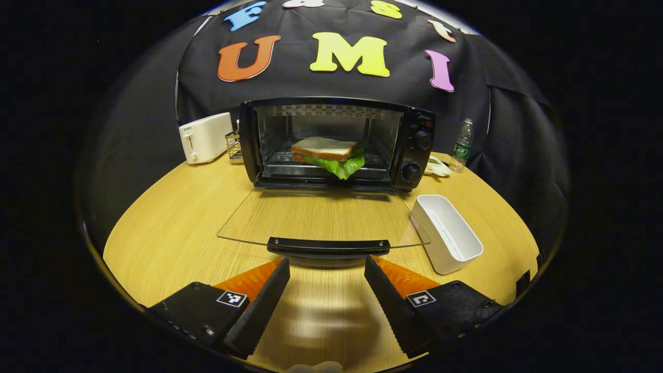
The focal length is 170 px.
For this photo, is the surface at (257,256) or the surface at (214,153) closer to the camera?
Answer: surface at (257,256)
Which is farther from the spot the photo was taken from, the surface at (450,207) or the surface at (307,311)?
Answer: surface at (450,207)
I'd like to know the distance between the surface at (307,311) and the surface at (214,153). (Unit: cm) Digits only.
Answer: 52.6
What's the distance to the surface at (215,172) from the camera position? (Unit: cm) Digits only.
Answer: 37.1
